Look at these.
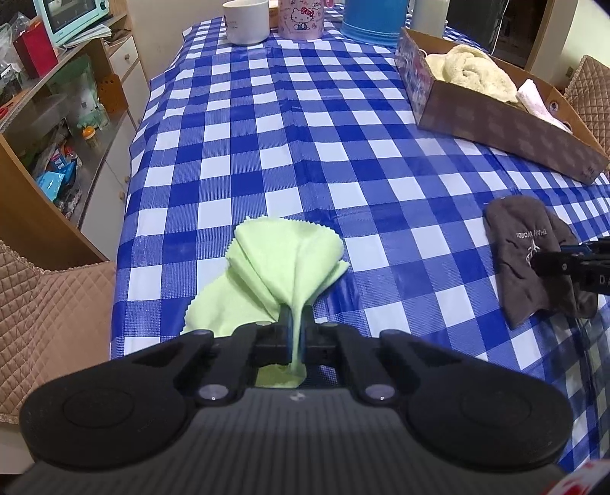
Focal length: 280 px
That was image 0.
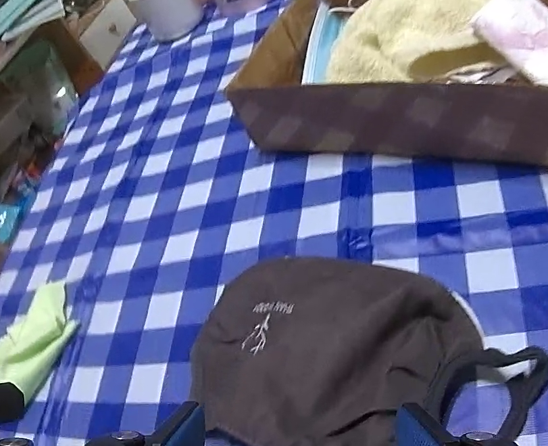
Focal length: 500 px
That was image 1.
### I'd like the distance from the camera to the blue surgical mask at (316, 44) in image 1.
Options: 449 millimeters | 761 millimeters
449 millimeters

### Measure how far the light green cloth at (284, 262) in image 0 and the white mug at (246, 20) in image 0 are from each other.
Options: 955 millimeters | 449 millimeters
449 millimeters

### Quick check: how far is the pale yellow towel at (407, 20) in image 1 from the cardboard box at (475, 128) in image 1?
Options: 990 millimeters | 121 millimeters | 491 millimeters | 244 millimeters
121 millimeters

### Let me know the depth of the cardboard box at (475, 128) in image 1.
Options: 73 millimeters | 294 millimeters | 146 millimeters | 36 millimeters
294 millimeters

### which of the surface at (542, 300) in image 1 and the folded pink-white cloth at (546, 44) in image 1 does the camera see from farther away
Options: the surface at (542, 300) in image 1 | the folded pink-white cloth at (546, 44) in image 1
the folded pink-white cloth at (546, 44) in image 1

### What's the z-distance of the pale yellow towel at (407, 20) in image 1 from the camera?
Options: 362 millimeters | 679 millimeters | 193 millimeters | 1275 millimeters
362 millimeters

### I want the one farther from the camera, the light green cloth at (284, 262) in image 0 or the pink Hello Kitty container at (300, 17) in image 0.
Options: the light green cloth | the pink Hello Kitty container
the pink Hello Kitty container

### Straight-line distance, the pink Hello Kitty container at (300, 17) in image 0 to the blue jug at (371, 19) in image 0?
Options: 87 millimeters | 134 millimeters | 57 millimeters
134 millimeters

